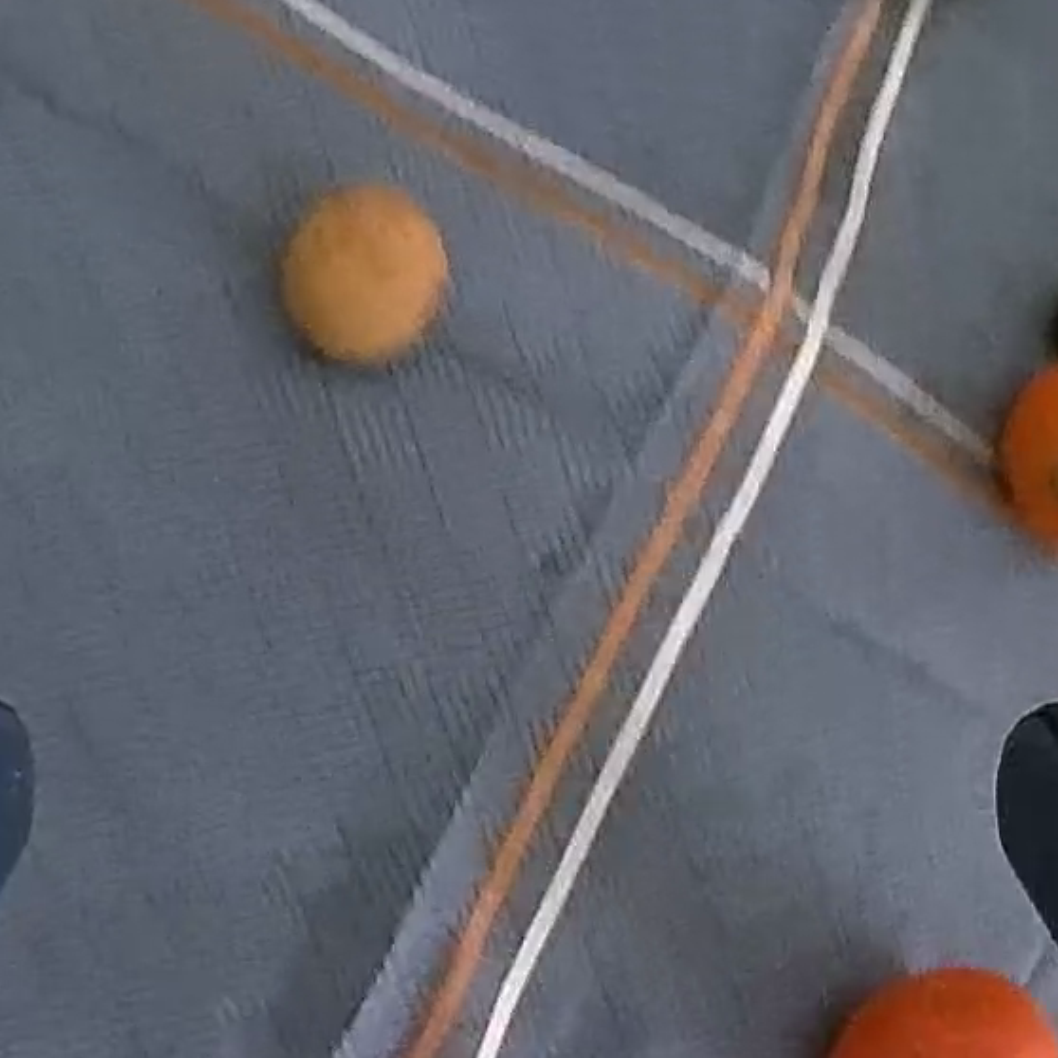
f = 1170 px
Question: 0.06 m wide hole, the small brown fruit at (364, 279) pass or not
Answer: Yep.

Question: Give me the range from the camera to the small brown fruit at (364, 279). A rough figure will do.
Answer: 0.17 m.

